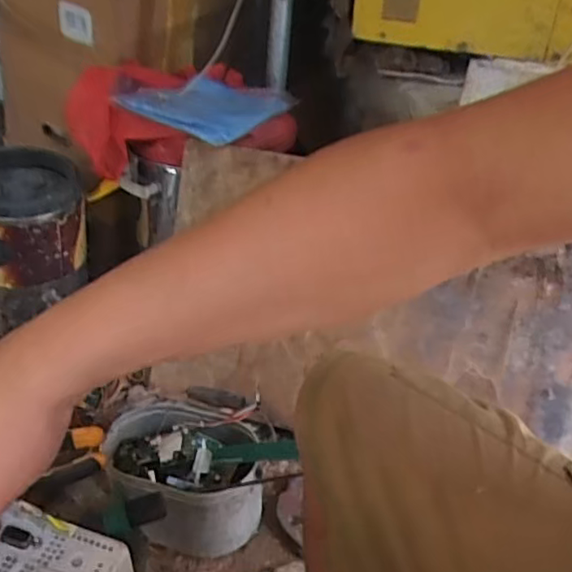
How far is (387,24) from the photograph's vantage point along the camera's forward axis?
1.334 meters

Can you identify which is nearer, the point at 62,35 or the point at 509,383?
the point at 509,383

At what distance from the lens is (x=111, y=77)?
3.850ft

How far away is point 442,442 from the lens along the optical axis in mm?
447

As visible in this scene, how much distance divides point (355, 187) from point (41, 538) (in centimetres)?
25.3

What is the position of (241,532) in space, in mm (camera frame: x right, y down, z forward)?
(-65, 363, 881)

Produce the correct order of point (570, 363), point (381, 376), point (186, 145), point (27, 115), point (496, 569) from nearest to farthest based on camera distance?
point (496, 569), point (381, 376), point (570, 363), point (186, 145), point (27, 115)

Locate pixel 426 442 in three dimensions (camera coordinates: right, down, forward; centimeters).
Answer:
(10.5, 11.7, 44.7)

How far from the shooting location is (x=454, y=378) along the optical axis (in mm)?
1042

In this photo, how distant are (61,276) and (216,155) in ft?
1.417

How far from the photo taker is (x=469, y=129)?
0.266 metres

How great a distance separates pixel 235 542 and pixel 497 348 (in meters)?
0.528

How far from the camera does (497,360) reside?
102.1cm

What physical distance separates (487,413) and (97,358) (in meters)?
0.319

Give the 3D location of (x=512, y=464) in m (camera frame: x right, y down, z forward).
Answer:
(0.163, 0.128, 0.431)

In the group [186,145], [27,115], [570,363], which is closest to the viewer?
[570,363]

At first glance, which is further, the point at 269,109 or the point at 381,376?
the point at 269,109

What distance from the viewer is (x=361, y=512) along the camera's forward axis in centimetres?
44.5

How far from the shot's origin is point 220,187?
3.805 feet

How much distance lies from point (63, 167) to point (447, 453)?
1.132m

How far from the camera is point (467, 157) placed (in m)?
0.255

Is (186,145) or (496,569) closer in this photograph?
(496,569)

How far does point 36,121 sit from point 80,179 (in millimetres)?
297
